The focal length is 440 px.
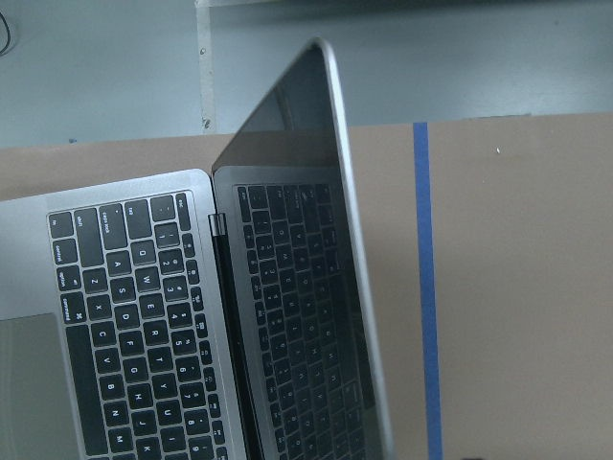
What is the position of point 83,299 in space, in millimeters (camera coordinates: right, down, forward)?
(-158, 48, 315)

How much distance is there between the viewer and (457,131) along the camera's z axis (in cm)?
31.7

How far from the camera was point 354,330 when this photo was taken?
0.437 ft

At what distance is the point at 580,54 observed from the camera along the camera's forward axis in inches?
45.38

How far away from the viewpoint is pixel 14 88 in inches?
48.39

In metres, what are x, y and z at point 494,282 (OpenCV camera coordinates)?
(0.134, 0.036, 0.318)

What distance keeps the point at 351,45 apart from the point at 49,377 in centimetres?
109.5

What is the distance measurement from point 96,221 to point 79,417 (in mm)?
139

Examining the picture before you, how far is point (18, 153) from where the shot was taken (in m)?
0.325

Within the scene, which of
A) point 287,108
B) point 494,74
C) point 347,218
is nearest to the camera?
point 347,218

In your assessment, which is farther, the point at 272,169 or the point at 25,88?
the point at 25,88

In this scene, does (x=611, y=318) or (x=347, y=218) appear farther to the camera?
(x=611, y=318)

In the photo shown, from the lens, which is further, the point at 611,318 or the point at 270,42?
the point at 270,42

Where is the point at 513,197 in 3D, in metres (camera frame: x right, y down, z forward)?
(0.148, -0.024, 0.316)

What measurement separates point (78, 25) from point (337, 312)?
137.7 centimetres

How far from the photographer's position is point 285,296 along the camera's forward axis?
21.2cm

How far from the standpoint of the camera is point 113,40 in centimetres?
120.7

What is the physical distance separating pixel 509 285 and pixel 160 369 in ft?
0.835

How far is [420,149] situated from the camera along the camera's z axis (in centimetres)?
31.7

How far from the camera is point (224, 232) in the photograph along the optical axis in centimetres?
31.1

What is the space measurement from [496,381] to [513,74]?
1073mm

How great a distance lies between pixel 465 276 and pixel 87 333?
272 mm

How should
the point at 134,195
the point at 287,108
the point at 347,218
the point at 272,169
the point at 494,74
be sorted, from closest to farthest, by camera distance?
the point at 347,218, the point at 287,108, the point at 272,169, the point at 134,195, the point at 494,74
